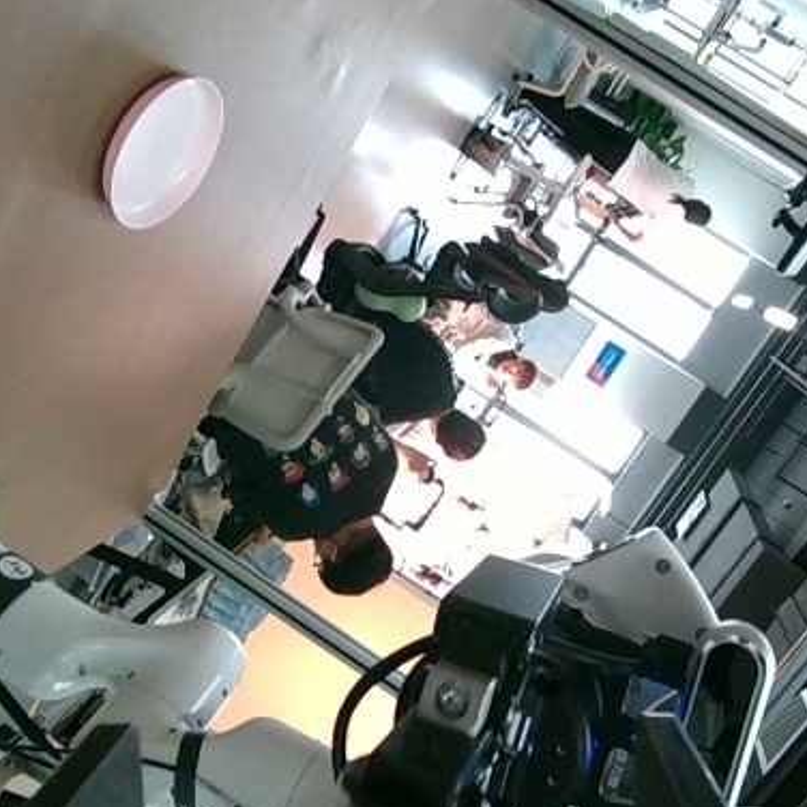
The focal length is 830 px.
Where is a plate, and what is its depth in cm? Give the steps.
Position in the image: (166, 140)
Opposite edges: (124, 224), (197, 78)
Span in the image = √((197 - 124)² + (224 - 78)²) = 163 px
Actual span ≈ 18.0 cm
Depth = focal length · actual span / span in the image = 830 · 18.0 / 163 = 91.7 cm
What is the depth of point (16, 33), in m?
0.651
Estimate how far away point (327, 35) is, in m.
1.132
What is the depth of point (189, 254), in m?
1.152
